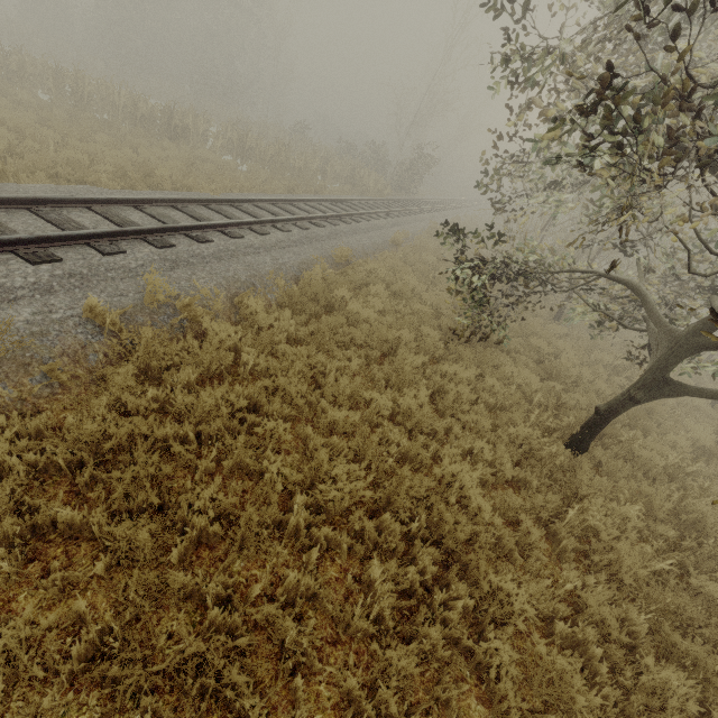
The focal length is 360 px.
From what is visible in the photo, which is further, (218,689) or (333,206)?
(333,206)

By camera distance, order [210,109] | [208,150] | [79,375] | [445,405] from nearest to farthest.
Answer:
[79,375] → [445,405] → [208,150] → [210,109]

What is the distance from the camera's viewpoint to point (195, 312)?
229 inches

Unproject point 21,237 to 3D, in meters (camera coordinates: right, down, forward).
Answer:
(-5.00, -1.80, 5.32)

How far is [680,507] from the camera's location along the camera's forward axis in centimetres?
616

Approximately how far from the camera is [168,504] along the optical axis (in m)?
3.59

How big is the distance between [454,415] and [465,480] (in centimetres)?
195

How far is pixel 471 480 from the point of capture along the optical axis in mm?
4809

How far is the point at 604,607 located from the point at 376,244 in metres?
12.3

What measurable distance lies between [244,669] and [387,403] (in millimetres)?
3645

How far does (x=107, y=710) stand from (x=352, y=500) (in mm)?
2456

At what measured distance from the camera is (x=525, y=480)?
578 centimetres

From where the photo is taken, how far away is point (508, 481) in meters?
5.84

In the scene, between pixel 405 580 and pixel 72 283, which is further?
pixel 72 283

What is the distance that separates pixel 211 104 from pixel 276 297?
3158 centimetres

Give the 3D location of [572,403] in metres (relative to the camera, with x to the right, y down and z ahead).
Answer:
(4.92, 1.02, 8.26)

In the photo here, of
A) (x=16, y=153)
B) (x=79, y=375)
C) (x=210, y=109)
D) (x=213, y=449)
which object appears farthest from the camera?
(x=210, y=109)

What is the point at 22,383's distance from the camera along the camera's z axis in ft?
13.4

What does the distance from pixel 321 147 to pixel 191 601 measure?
31553 millimetres

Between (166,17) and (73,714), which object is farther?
(166,17)

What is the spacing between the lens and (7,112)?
1120cm
